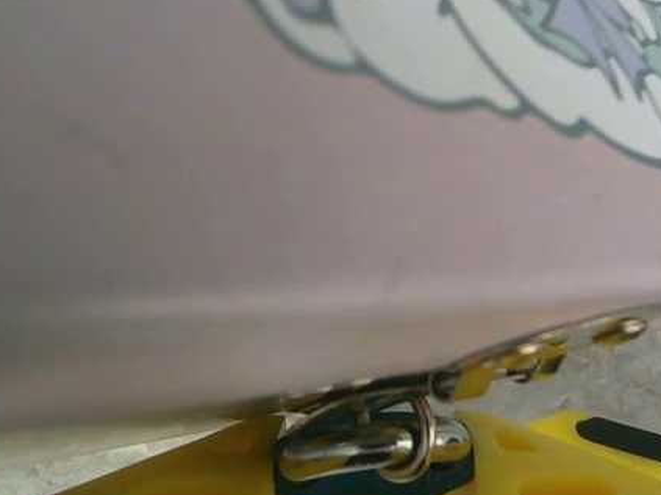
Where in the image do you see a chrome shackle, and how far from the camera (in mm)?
(352, 447), 68 mm

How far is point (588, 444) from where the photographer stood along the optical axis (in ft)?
0.396

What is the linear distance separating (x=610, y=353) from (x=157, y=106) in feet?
0.893

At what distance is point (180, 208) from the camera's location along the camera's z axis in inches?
1.40

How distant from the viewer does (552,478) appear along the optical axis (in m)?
0.070

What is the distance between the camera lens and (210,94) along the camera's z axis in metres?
0.038

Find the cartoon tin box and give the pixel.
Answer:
[324,125]

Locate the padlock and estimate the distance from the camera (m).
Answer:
(374, 484), 0.073 m

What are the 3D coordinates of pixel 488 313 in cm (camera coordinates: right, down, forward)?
(1.2, 0.5, 4.8)

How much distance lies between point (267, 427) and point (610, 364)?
225 mm

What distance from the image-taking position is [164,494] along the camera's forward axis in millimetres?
72

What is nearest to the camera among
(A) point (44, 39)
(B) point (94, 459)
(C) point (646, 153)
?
(A) point (44, 39)

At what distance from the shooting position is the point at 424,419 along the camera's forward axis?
0.071 m

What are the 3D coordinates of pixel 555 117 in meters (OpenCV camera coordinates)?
(0.020, -0.011, 0.052)

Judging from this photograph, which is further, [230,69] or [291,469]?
[291,469]

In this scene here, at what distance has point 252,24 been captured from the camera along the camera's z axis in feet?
0.132

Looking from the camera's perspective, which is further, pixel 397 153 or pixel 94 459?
pixel 94 459

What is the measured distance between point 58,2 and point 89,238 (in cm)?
1.4

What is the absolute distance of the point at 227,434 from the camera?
8.3 cm

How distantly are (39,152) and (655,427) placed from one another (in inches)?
12.89
